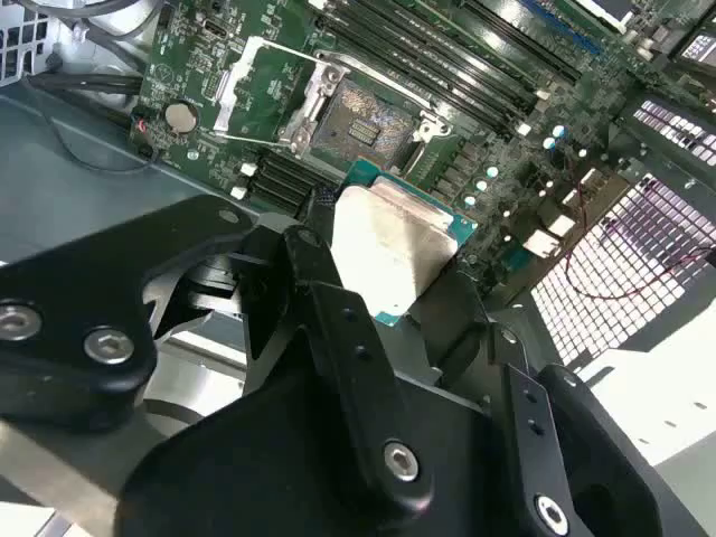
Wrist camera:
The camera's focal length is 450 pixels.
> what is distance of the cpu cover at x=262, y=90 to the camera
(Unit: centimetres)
29.0 centimetres
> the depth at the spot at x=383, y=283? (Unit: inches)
5.7 inches
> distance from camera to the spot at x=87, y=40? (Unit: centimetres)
29.1 centimetres
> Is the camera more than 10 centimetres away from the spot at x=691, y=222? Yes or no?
yes
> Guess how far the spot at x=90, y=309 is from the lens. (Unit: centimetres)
6.4 centimetres
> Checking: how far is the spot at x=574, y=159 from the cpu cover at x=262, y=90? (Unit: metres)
0.218 metres
